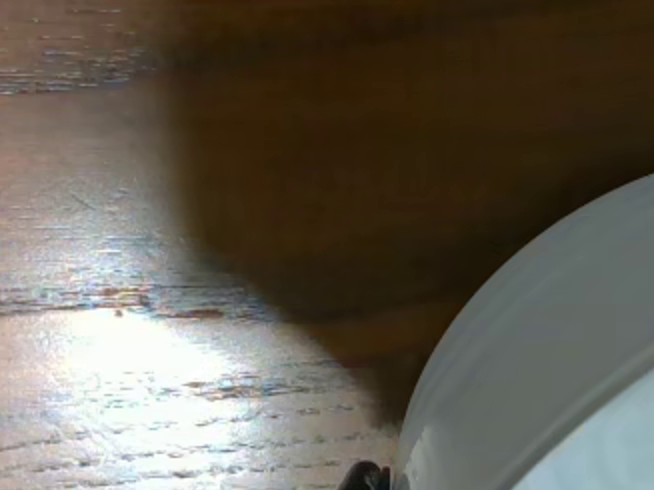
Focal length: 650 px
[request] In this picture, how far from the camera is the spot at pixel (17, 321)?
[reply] 9.8 cm
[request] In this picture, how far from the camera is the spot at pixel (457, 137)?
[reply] 8.8 cm
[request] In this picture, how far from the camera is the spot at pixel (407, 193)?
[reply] 9.1 cm
